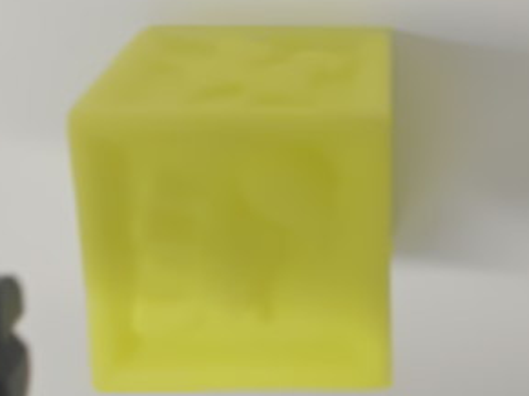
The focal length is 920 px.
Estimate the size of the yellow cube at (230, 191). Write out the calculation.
Actual span ~ 7.0 cm
Edges: (230, 28), (230, 387)
Apparent span = 387 - 28 = 359 px
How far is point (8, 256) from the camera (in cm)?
21.2
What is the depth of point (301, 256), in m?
0.151
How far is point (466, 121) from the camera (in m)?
0.200
